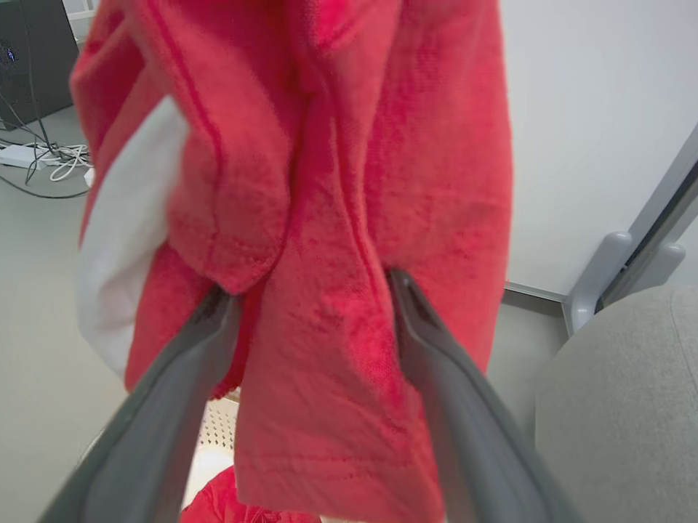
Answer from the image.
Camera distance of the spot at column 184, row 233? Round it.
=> The spot at column 184, row 233 sits about 9cm away.
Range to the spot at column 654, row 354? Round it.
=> Approximately 33cm.
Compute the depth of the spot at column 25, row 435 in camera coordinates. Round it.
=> I'd say 50cm.
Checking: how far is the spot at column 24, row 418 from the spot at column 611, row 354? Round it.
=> roughly 83cm
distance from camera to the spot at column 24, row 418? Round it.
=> Around 52cm.
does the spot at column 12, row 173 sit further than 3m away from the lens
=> no
